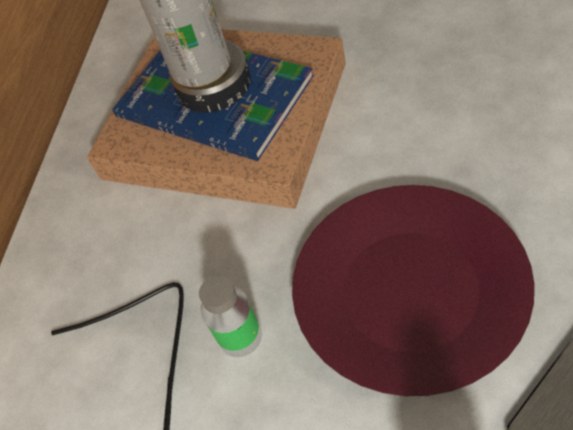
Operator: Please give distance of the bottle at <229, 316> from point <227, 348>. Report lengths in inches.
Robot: 2.2 inches
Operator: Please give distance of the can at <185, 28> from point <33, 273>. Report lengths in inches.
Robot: 12.1 inches
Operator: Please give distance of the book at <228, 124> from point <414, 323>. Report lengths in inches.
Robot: 11.3 inches
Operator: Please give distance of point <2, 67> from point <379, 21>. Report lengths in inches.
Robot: 23.2 inches
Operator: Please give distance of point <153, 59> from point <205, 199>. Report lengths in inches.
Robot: 7.5 inches
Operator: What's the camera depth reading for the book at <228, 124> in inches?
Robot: 29.5 inches
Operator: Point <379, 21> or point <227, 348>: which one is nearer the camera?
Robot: point <227, 348>
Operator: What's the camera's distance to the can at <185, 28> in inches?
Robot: 26.5 inches
